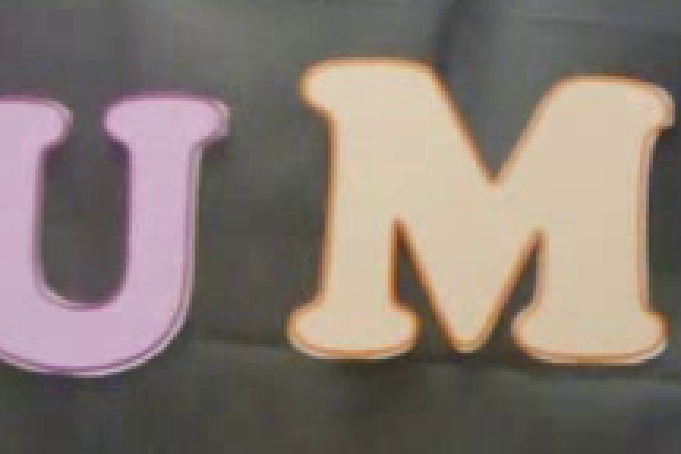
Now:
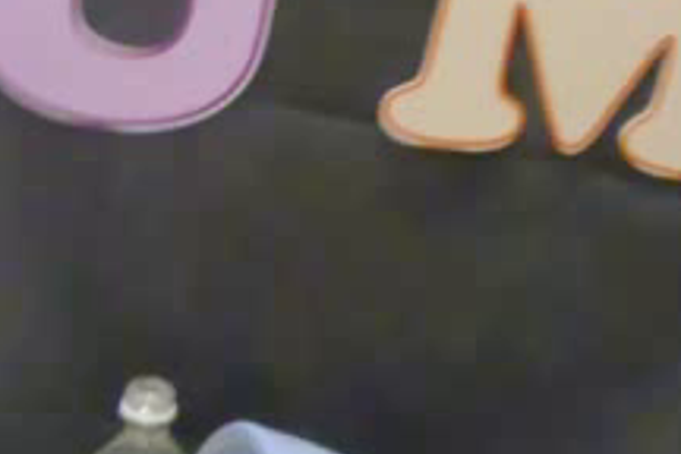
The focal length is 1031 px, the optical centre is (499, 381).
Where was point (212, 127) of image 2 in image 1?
[159, 366]
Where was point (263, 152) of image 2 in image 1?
[204, 387]
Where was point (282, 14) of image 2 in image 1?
[202, 258]
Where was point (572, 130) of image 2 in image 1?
[465, 330]
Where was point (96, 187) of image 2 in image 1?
[69, 431]
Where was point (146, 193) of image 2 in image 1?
[112, 433]
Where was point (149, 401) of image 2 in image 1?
out of view
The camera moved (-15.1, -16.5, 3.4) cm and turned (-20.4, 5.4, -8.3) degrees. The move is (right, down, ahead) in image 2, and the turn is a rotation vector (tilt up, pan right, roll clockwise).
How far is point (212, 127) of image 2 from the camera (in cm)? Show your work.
Same point in image 1: (159, 366)
Lens distortion: too large to triangulate
Estimated depth ≈ 82.3 cm
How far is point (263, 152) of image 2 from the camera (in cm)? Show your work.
Same point in image 1: (204, 387)
Lens distortion: too large to triangulate
Estimated depth ≈ 84.3 cm
